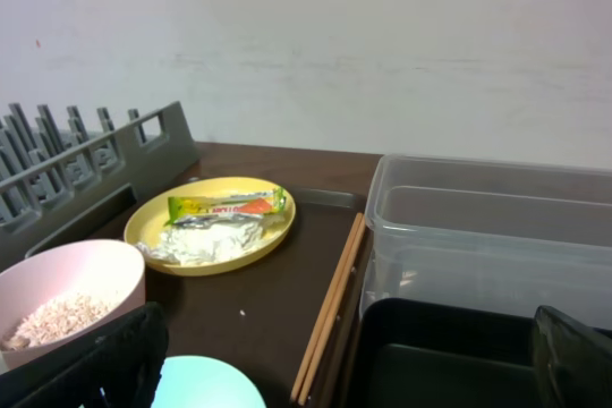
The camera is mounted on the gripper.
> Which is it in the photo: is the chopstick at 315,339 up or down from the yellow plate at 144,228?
down
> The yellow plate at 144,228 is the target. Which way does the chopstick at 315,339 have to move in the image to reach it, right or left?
left
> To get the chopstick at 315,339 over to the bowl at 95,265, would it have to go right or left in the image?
left
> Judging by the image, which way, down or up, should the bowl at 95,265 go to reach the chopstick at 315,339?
down
